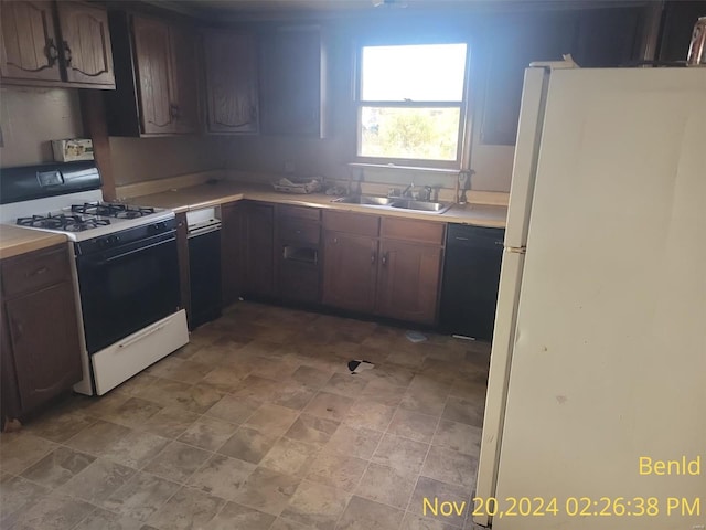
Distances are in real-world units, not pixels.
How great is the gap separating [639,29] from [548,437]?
2.67 meters

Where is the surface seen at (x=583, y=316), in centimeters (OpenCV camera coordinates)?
(71, 16, 150)

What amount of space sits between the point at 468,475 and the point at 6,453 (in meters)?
2.05

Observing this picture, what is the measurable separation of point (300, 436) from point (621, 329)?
1.53m

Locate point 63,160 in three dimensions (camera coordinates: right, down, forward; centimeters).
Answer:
(-173, -62, 292)

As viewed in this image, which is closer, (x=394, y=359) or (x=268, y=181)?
(x=394, y=359)

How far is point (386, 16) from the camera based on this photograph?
3584mm

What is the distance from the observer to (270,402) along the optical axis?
8.67 feet

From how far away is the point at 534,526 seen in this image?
174 centimetres

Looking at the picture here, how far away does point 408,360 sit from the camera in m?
3.14

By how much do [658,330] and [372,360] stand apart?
75.2 inches

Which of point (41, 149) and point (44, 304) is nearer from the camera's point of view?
point (44, 304)

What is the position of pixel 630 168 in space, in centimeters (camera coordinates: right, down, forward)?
(77, -27, 136)

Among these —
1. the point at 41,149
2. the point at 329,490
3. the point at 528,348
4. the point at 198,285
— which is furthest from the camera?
the point at 198,285

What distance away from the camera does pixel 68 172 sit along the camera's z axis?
2.92 m

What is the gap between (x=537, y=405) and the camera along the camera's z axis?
1.63m

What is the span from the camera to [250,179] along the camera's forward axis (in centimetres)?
439

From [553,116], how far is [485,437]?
1111 mm

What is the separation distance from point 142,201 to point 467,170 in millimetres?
2340

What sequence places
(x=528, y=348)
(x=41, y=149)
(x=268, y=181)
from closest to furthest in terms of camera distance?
1. (x=528, y=348)
2. (x=41, y=149)
3. (x=268, y=181)

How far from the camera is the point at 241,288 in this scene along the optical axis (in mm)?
3963

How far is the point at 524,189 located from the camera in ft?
4.94

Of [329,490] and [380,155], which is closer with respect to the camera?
[329,490]
